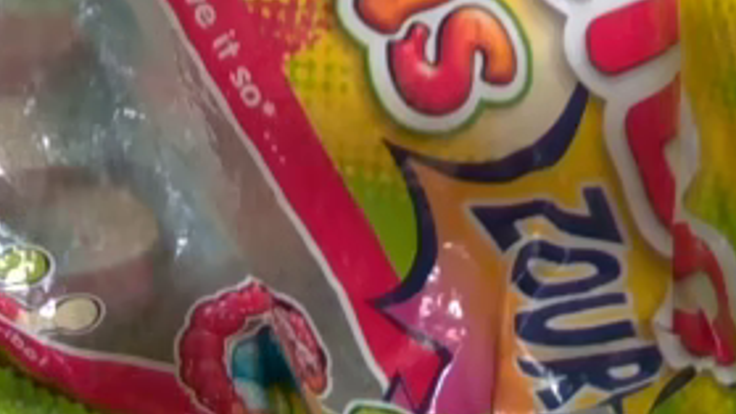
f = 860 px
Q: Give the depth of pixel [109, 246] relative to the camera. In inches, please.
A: 5 inches
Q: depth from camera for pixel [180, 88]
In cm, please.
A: 10 centimeters
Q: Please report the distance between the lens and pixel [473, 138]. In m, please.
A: 0.09 meters
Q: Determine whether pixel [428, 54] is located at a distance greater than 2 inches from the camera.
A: Yep
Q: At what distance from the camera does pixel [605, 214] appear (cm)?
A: 9 centimeters
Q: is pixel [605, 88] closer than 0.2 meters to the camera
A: Yep
